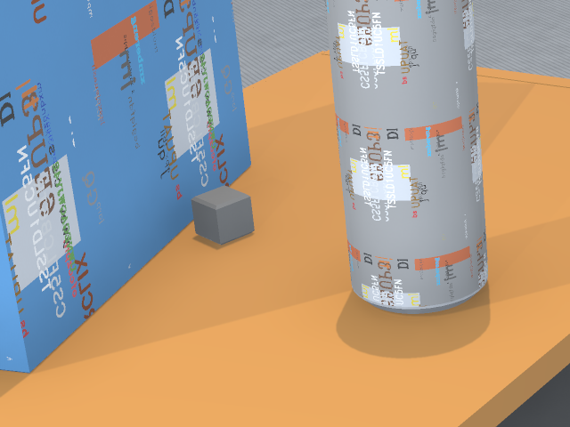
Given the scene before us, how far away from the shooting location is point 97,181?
622 millimetres

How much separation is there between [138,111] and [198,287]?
7.7cm

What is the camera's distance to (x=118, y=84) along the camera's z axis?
63.3 centimetres

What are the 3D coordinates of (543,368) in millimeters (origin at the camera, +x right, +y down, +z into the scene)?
(91, 55, 560)

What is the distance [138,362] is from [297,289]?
3.05 inches

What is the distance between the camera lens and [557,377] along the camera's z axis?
784 millimetres

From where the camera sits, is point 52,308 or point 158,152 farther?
point 158,152

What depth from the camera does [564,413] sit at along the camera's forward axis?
0.75 meters

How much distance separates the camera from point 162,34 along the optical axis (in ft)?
2.18

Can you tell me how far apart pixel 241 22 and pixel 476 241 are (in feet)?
13.07

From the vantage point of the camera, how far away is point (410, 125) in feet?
1.85

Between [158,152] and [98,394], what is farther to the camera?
[158,152]

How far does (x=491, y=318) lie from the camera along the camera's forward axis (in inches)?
23.16

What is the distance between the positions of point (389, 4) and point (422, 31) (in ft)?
0.05

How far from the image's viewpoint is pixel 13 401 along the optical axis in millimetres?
567

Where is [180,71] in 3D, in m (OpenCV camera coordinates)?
(-0.045, -0.061, 0.683)

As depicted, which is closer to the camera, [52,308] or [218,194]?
[52,308]

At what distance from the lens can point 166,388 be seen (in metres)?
0.56

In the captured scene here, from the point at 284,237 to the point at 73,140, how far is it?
116mm

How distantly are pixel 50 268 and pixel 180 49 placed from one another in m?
0.13

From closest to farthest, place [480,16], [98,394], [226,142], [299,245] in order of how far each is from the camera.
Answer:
1. [98,394]
2. [299,245]
3. [226,142]
4. [480,16]

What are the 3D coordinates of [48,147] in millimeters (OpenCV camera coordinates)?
(-87, -25, 587)

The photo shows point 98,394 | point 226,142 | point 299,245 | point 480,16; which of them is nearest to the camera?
point 98,394
